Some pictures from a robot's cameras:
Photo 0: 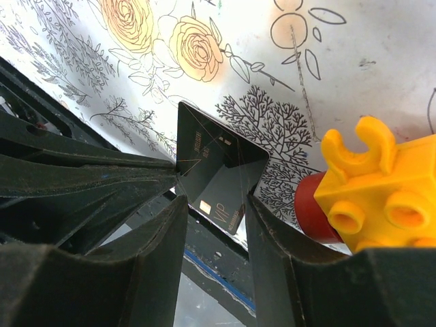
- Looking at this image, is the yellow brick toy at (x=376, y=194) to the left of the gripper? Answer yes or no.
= No.
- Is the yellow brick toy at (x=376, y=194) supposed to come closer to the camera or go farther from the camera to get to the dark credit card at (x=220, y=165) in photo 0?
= farther
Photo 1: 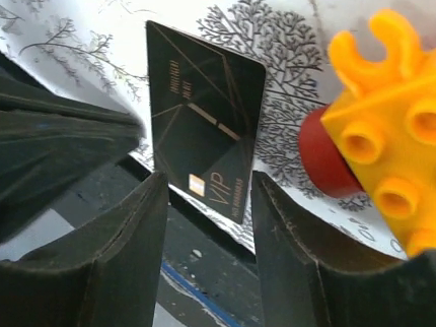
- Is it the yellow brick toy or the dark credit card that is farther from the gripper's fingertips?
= yellow brick toy
